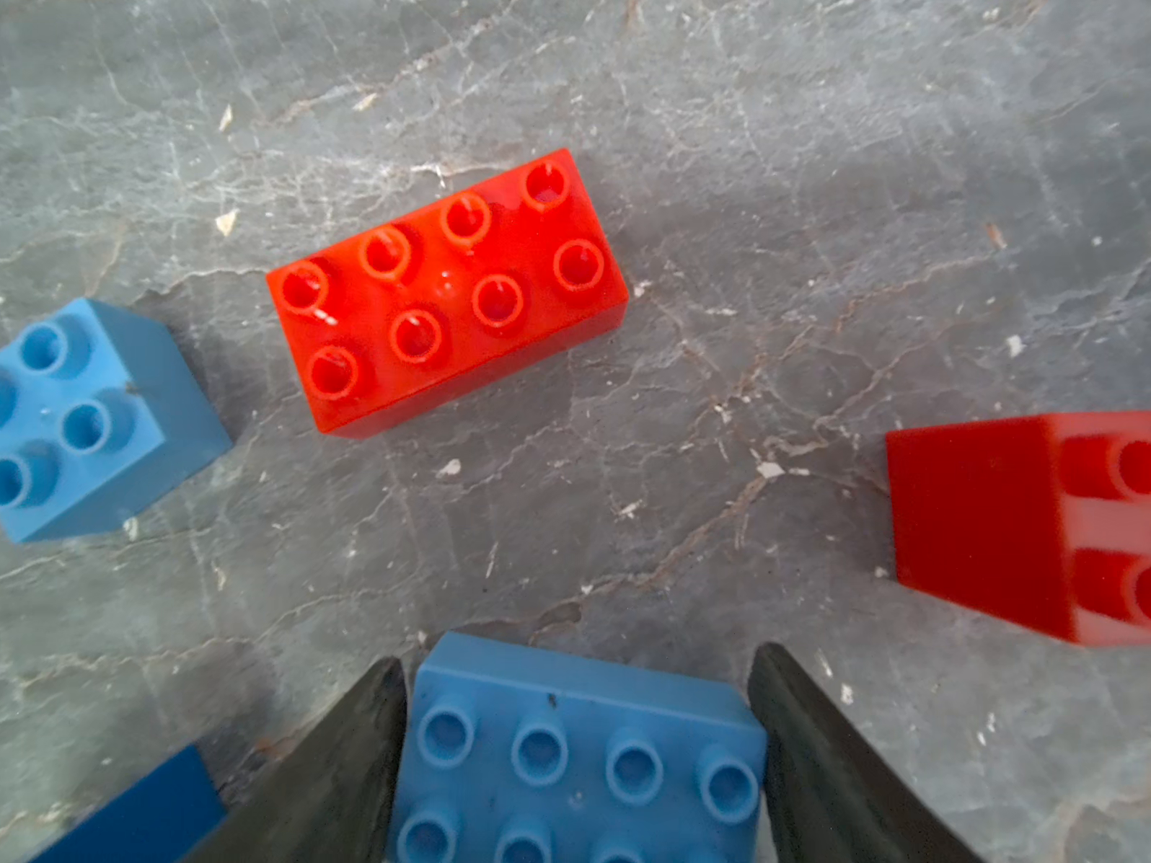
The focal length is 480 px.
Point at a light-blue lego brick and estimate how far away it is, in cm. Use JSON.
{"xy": [574, 761], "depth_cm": 8.1}
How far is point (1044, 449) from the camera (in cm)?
7.3
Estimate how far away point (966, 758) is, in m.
0.104
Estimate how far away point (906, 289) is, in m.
0.114
